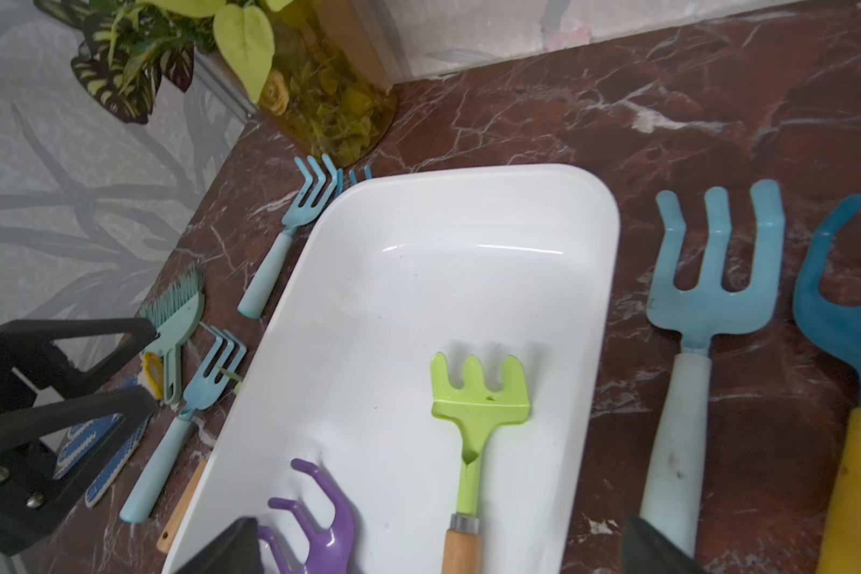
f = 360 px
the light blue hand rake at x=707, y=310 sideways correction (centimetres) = right: 16
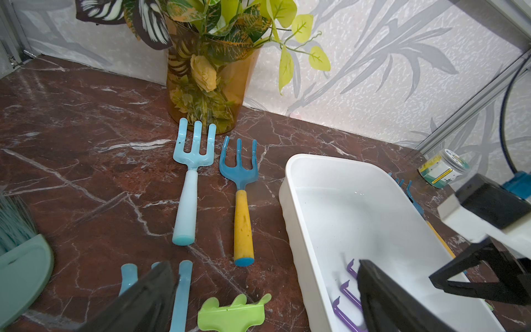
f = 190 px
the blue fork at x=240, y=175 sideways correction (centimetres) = left: 4
